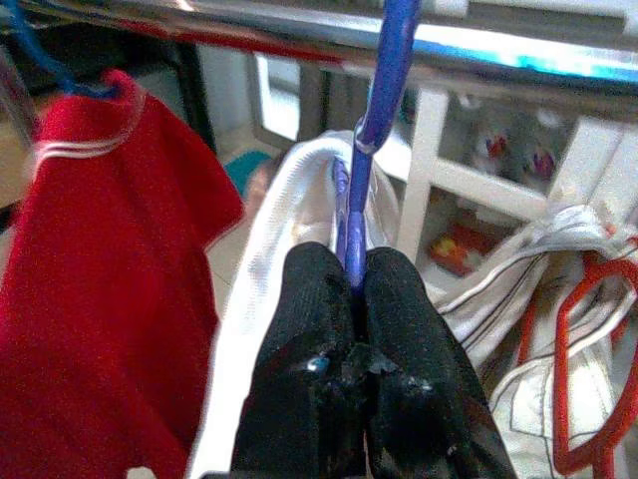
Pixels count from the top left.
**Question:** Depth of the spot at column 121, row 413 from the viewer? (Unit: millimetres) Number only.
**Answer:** 337

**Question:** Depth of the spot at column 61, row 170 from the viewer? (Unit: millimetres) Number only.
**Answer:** 286

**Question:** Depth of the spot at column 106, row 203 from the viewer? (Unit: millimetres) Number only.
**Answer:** 328

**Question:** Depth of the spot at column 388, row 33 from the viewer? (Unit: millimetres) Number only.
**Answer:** 66

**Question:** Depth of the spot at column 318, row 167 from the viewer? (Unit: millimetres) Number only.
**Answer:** 148

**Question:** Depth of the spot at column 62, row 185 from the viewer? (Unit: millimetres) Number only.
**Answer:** 288

